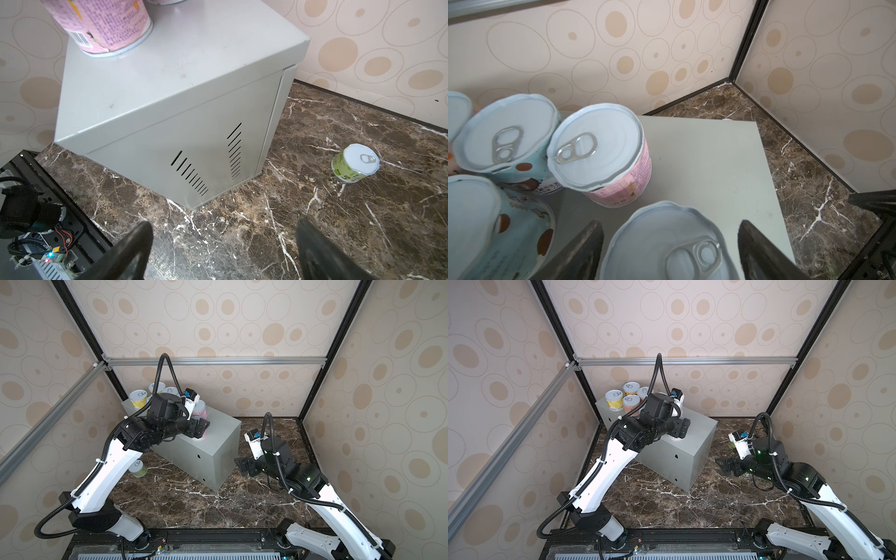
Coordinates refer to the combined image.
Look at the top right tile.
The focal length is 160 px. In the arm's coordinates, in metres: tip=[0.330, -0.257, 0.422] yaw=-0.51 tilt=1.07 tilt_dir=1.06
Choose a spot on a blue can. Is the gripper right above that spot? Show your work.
Blue can: at (505, 135)
Going straight down, the gripper lands at: (668, 231)
Error right in the picture: about -0.134 m
Error up in the picture: about 0.067 m
Picture right, in the arm's axes = (cos(yaw), sin(yaw)) = (cos(-0.51), sin(-0.51)) = (0.873, -0.488)
Picture up, in the arm's axes = (-sin(yaw), cos(yaw)) = (0.488, 0.873)
Move = error right * picture right + error up * picture up = -0.134 * (0.873, -0.488) + 0.067 * (0.488, 0.873) = (-0.084, 0.124) m
Target = tip + move = (0.330, -0.257) + (-0.084, 0.124) = (0.246, -0.133) m
Distance to move = sqrt((-0.084)^2 + 0.124^2) = 0.150 m
Lined up (within 0.02 m)? 0.150 >= 0.02, so no
